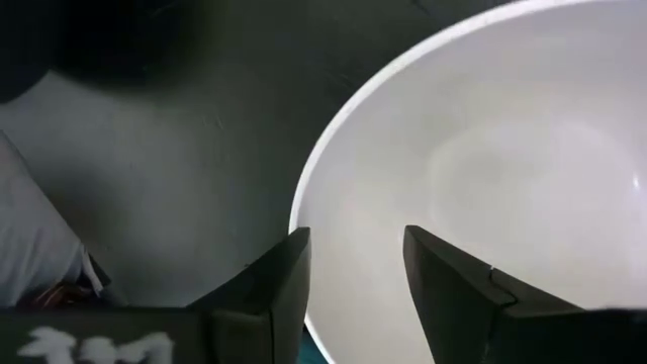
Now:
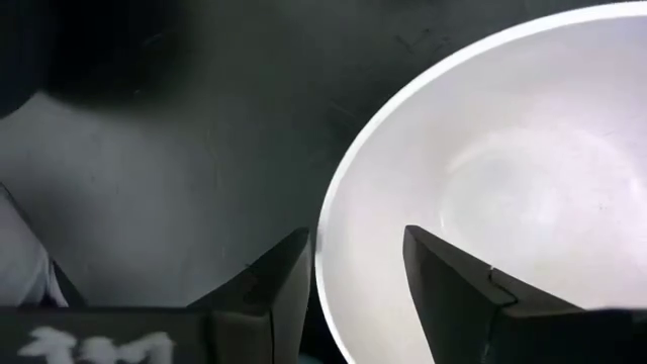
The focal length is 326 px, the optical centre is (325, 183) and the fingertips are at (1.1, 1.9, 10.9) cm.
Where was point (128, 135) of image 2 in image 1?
[141, 117]
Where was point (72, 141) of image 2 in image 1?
[87, 122]
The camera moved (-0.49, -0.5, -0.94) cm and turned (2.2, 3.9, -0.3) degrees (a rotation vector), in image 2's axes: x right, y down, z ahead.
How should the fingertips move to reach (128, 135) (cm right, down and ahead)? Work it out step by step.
In image 1: (141, 117)
Lens distortion: small
Corrected for the turn = (141, 117) rotated by (-2.2, -3.9, 0.3) degrees = (112, 126)
Parallax in x = 112 − 128 = -16 px
Pixels from centre = 112 − 325 = -213 px
Depth = (focal length × move right − pixels from centre × move ahead) / parallax = (326 × (-0.49) − (-213) × (-0.94)) / (-16) = (-159.74 − 200.22) / (-16) = -359.96 / (-16) = 22.5 cm
Right of the camera ≈ -13.8 cm
Down from the camera ≈ -3.3 cm
From the fingertips = (right, down, depth) − fingertips = (-13.8, -3.3, 22.5) − (1.1, 1.9, 10.9) = (-14.9, -5.2, 11.6) cm
Would closing now pinch that exact spot? no
